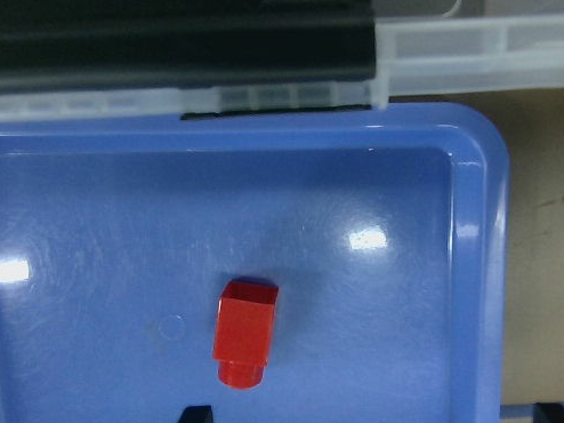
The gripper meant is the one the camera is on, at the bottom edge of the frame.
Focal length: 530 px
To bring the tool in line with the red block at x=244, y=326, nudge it left.
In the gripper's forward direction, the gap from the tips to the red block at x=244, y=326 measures 13.7 cm.
